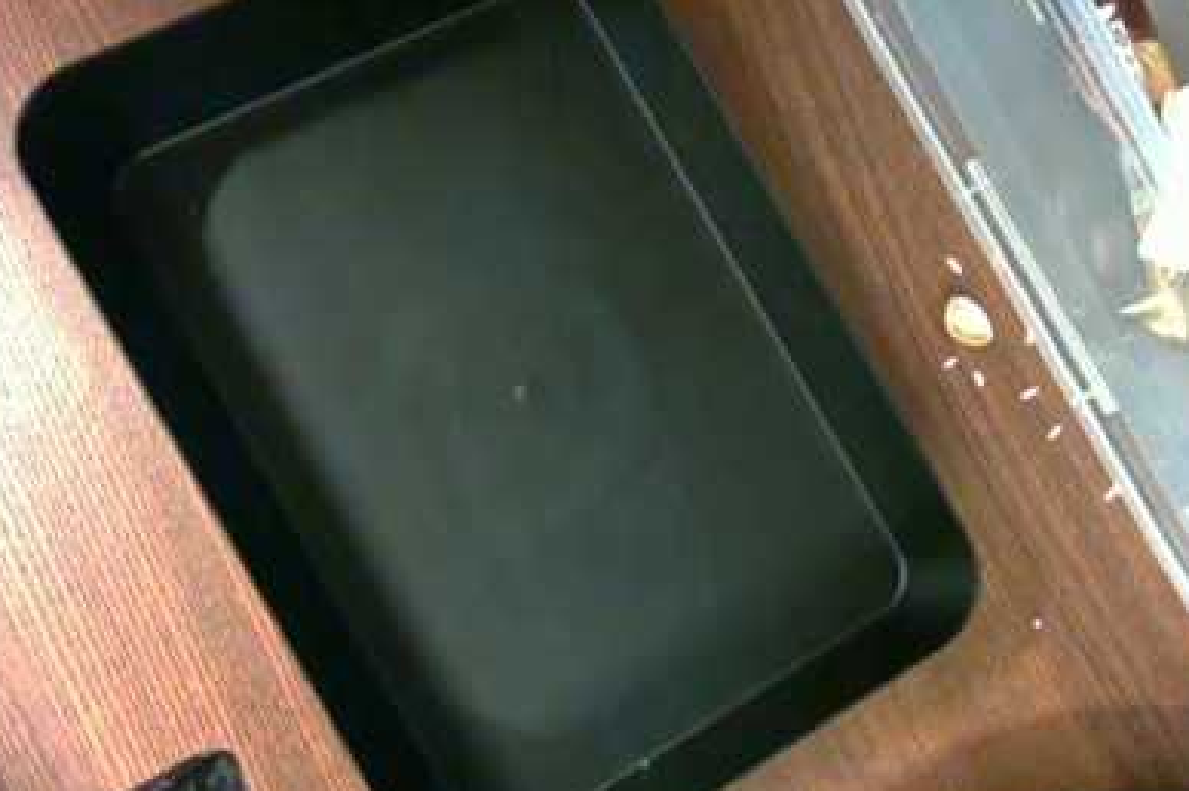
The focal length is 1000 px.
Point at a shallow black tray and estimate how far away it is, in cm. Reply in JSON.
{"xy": [547, 446], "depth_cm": 32.9}
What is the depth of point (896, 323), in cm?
35.9
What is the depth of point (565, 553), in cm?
32.7
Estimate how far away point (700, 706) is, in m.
0.329
